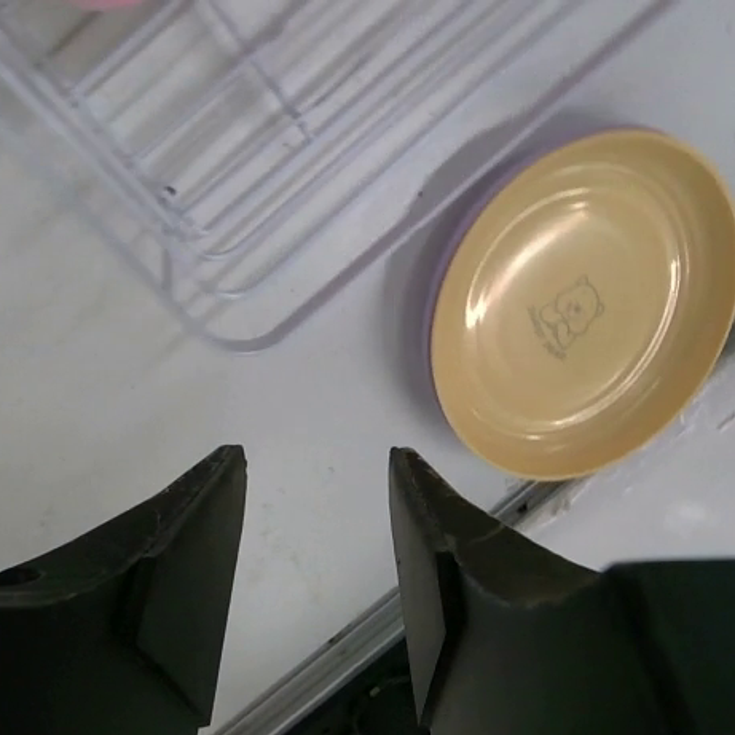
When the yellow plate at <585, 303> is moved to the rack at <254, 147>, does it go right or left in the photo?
left

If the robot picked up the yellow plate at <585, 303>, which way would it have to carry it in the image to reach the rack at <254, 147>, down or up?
up

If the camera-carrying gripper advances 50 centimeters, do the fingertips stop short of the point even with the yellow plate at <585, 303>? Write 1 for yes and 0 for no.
0

